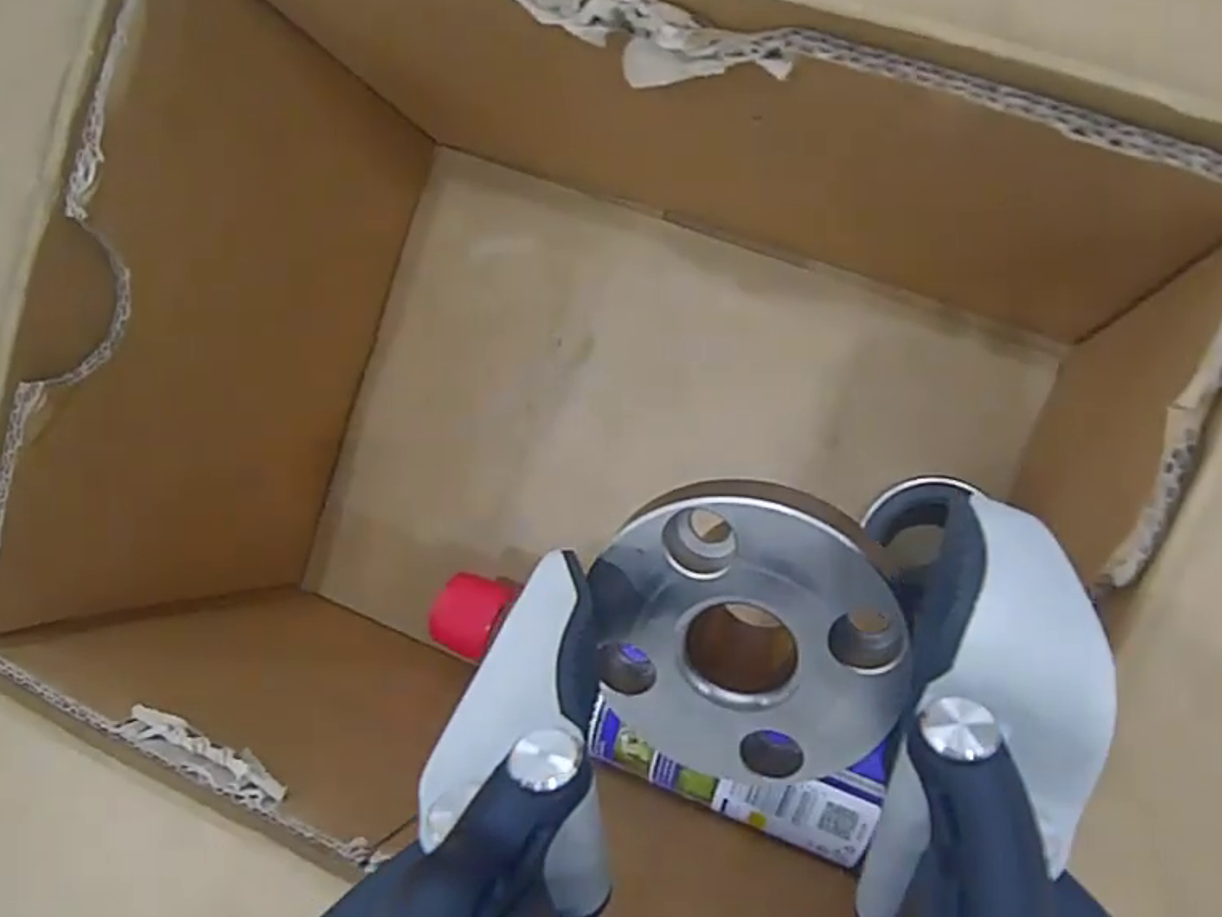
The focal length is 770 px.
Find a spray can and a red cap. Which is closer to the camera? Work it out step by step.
Spray can: pixel (782, 806), depth ≈ 27.7 cm
Red cap: pixel (464, 614), depth ≈ 30.6 cm
Depths: 27.7 < 30.6
Closer: spray can
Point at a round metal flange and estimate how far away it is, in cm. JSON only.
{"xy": [787, 561], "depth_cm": 14.0}
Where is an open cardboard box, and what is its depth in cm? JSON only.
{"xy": [750, 146], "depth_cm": 22.4}
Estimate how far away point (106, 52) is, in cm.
20.7
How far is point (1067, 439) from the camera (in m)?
0.252
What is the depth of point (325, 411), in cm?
34.5
